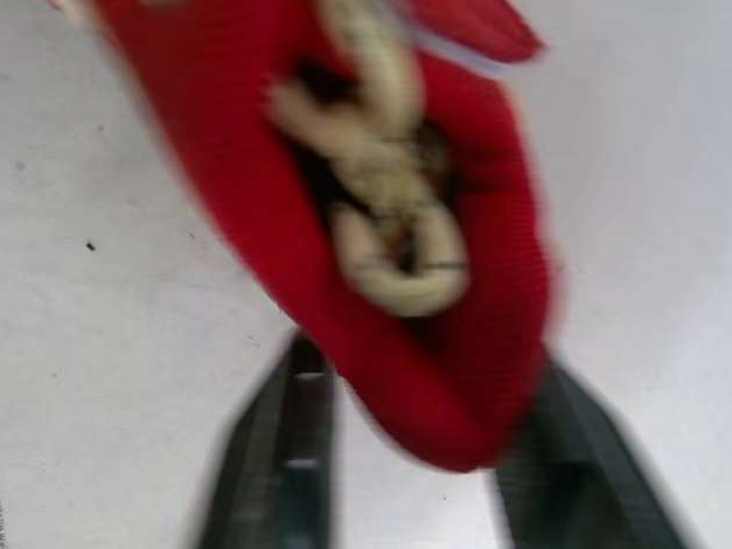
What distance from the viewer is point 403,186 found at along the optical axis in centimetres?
7.0

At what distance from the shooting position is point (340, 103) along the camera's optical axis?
0.220 ft

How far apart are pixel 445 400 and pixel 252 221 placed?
0.037 m

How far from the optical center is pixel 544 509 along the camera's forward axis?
6.7 centimetres

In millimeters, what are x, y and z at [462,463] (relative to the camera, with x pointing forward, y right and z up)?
(67, 14, -28)

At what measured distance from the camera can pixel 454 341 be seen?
0.225ft

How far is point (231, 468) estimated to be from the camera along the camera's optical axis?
0.064 meters

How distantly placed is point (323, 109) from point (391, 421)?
4.7 centimetres

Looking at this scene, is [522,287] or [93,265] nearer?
[522,287]

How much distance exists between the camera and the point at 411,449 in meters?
0.069

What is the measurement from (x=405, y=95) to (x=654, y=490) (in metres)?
0.065

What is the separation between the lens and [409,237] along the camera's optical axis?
0.071 m

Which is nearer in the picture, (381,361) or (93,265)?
(381,361)

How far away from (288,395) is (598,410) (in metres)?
0.047

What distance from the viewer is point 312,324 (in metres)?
0.068

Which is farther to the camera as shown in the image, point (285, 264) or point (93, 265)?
point (93, 265)

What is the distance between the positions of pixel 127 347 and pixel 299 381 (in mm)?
54

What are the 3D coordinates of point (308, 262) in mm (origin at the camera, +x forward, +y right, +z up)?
(64, -8, 2)

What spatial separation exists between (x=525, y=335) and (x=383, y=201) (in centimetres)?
2.9

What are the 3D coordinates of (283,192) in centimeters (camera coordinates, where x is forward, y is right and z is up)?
(6.1, -1.1, 1.1)

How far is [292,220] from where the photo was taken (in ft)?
0.204
